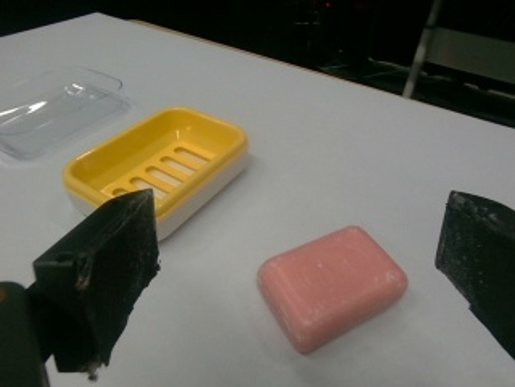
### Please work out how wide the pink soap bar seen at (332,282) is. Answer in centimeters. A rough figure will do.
5 centimeters

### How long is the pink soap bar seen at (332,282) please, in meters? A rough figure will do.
0.08 meters

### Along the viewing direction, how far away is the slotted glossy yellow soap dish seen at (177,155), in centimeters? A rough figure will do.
31 centimeters

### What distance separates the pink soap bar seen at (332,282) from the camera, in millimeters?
196 millimeters

